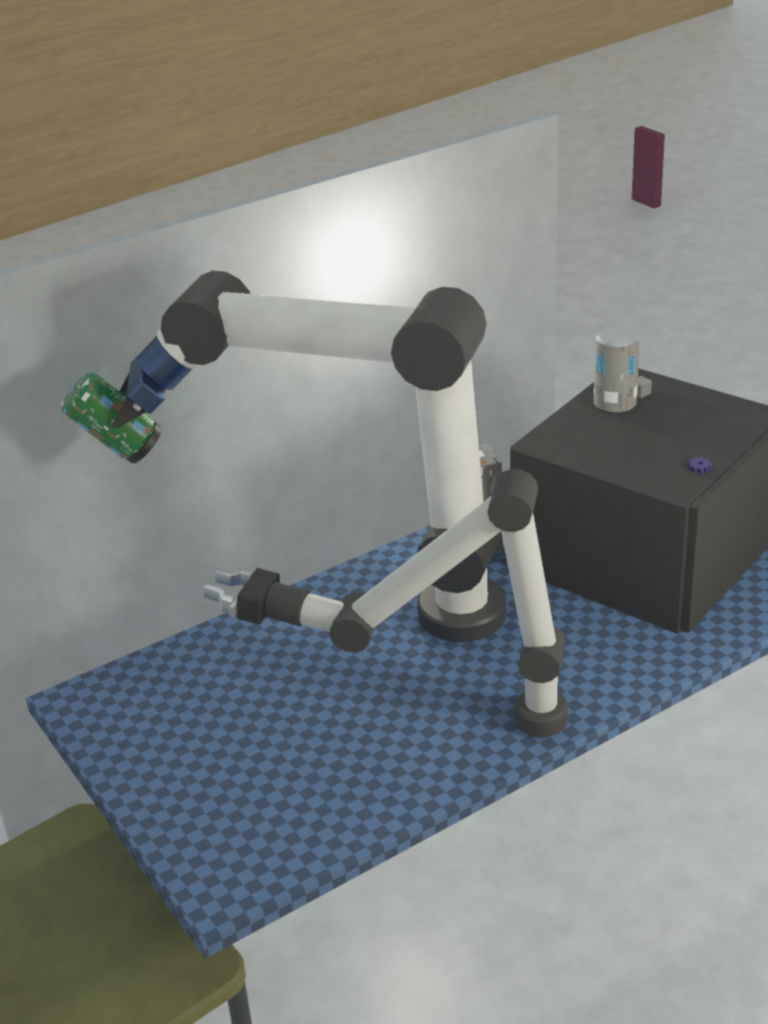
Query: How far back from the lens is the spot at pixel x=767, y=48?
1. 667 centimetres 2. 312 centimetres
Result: 1.
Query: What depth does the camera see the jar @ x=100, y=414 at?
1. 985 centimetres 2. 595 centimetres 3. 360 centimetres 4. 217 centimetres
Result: 4.
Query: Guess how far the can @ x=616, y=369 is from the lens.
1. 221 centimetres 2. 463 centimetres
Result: 1.
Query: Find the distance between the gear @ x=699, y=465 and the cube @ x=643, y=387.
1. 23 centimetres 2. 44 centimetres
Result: 1.
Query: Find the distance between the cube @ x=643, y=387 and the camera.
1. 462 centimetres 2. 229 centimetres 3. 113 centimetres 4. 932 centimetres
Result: 2.
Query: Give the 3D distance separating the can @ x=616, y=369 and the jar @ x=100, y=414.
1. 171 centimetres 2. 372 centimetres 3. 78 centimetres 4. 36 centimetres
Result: 3.
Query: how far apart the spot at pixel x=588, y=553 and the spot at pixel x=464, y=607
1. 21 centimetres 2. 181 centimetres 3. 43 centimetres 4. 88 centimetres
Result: 1.
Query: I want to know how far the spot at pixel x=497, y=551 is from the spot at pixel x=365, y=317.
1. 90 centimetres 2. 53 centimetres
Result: 2.
